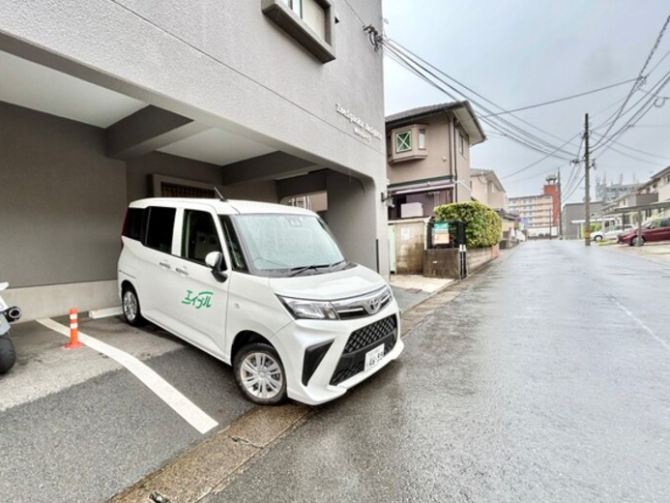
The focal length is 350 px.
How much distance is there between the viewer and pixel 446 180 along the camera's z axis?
668 inches

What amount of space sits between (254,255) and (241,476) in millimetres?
1850

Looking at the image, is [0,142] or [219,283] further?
[0,142]

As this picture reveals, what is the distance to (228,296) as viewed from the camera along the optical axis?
3279mm

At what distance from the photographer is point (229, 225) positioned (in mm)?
3498

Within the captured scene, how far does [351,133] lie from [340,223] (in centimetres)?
253

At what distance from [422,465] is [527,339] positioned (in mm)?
3639

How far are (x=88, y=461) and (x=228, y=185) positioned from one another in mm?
7515

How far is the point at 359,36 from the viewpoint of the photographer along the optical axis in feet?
29.4

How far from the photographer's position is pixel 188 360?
386cm

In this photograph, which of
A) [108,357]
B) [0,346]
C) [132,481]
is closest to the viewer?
[132,481]

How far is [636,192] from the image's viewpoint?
41730mm

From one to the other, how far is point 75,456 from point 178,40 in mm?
4265

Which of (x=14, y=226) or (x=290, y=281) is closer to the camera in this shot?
(x=290, y=281)

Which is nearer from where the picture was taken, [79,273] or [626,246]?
[79,273]

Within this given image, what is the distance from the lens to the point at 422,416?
308cm

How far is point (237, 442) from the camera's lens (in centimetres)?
261

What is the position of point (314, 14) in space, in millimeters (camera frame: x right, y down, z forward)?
(-439, -4692, 6989)

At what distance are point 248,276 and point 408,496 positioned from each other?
2059 mm

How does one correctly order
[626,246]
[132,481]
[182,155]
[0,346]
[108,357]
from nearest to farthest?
[132,481] → [0,346] → [108,357] → [182,155] → [626,246]

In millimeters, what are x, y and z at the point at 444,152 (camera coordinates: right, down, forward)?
(5046, -4657, 17033)

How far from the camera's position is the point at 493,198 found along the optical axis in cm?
3670

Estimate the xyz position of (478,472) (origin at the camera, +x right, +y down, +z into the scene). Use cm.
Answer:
(93, 146, 235)
